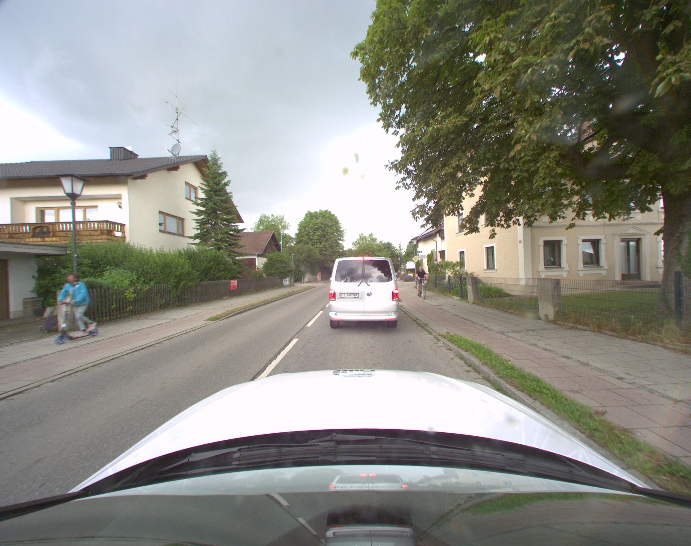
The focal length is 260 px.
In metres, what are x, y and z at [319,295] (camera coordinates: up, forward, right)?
(-1.65, 17.94, -2.17)

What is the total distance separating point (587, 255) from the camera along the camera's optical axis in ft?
44.2

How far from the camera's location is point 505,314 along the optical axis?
26.0ft

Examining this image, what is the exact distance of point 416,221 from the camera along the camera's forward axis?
8296 millimetres

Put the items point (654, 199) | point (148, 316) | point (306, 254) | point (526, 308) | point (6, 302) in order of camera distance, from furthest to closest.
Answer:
point (306, 254) > point (6, 302) > point (148, 316) > point (526, 308) > point (654, 199)

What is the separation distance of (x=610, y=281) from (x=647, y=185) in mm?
10474

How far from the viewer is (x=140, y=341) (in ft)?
19.9

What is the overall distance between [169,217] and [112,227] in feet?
15.0

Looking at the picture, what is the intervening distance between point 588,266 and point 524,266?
333 cm

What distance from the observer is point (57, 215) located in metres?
14.8

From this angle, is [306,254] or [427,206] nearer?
[427,206]

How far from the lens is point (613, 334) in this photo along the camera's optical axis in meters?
5.03

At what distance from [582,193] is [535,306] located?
376cm

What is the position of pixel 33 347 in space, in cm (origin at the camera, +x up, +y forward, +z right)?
(-161, 553, -678)

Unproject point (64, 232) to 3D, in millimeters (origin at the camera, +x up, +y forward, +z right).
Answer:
(1950, 13149, -14518)

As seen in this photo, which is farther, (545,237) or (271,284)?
(271,284)

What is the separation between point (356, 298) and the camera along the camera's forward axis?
6.50 m

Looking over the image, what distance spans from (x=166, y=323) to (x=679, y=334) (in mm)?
11920

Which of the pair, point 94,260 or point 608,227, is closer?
point 94,260

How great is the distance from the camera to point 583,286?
12.8 meters

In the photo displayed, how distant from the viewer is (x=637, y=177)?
5.02 m

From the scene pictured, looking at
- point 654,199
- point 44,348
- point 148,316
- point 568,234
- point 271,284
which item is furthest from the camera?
point 271,284

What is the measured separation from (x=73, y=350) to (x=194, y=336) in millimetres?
2148
